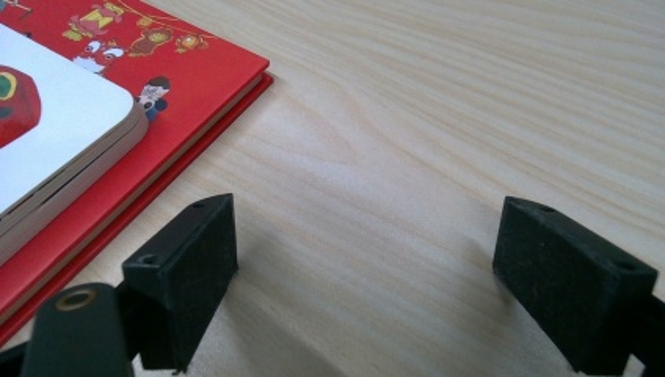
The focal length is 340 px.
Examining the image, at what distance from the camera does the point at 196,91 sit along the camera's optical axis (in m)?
0.12

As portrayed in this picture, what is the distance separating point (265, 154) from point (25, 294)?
3.02 inches

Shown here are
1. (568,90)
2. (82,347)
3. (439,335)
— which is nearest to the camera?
(82,347)

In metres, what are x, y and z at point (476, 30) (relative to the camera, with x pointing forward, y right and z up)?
(0.155, 0.066, 0.072)

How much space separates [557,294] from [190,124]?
11.3 centimetres

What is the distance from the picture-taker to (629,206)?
0.366ft

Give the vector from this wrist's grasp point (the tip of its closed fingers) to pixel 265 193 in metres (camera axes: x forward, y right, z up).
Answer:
(0.002, -0.031, 0.005)

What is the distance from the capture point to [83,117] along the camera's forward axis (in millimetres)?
101

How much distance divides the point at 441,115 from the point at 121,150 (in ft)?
0.37

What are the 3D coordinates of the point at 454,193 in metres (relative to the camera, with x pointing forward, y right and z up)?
(0.114, 0.041, -0.002)

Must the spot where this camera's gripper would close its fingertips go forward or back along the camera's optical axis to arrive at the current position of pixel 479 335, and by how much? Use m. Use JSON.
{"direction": "back", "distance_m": 0.020}

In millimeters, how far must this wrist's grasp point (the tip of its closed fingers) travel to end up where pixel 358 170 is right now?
14

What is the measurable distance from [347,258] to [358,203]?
0.062 ft

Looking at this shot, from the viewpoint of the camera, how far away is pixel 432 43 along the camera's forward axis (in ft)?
0.50

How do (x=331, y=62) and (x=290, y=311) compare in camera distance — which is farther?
(x=331, y=62)

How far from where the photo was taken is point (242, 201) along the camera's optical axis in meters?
0.11

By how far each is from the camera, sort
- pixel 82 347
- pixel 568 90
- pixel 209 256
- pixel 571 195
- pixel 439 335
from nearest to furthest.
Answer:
1. pixel 82 347
2. pixel 209 256
3. pixel 439 335
4. pixel 571 195
5. pixel 568 90

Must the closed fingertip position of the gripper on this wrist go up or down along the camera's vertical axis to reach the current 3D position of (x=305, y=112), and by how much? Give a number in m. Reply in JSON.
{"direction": "up", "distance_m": 0.036}

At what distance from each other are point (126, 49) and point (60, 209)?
70mm

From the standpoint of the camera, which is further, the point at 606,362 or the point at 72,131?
the point at 72,131

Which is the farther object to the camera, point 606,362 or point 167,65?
point 167,65

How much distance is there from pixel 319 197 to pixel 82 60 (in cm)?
10.6

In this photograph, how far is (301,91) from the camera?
137 millimetres

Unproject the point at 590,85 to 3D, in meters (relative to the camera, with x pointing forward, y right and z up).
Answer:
(0.138, 0.106, 0.042)

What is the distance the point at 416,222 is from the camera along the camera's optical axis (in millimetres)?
109

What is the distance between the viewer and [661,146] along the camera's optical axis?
12.3 cm

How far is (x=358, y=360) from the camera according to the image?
3.53 inches
